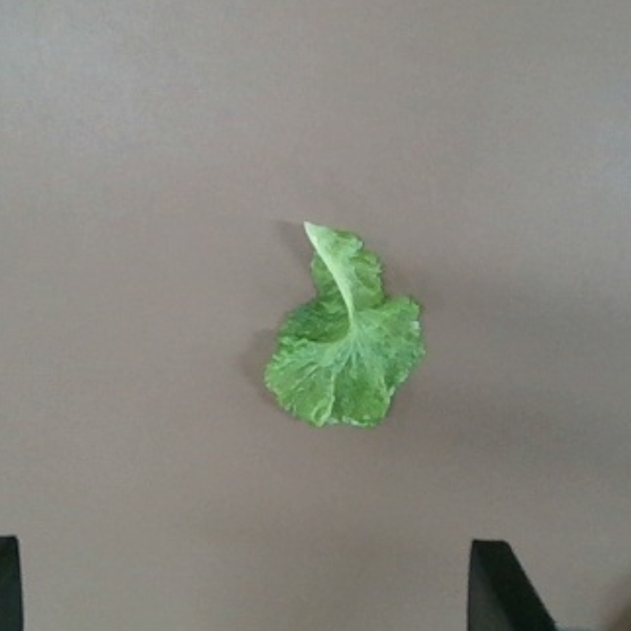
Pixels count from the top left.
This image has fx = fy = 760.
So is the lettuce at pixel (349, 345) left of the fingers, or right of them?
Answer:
right
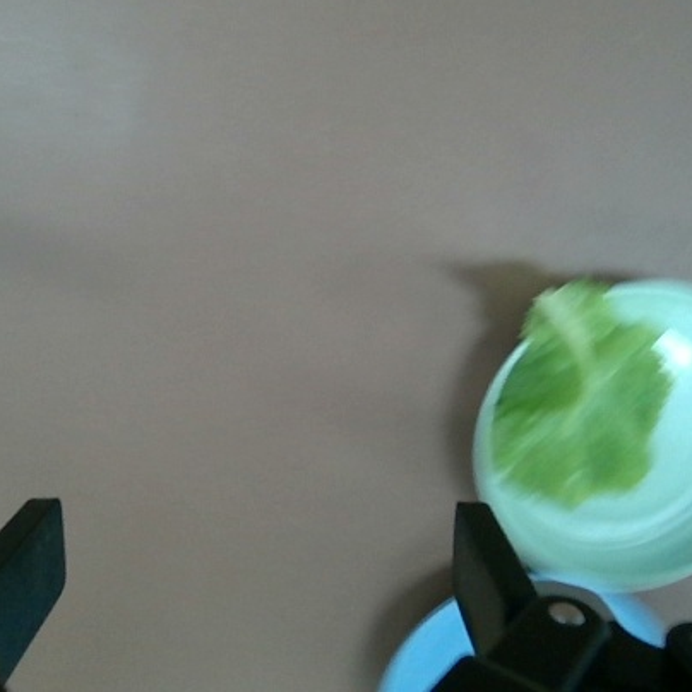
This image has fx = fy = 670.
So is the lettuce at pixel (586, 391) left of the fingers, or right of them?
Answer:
right
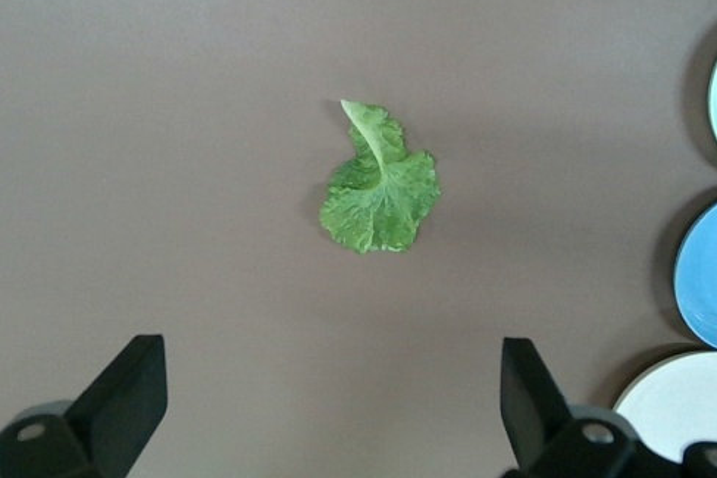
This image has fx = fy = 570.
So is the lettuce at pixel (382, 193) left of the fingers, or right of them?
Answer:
right
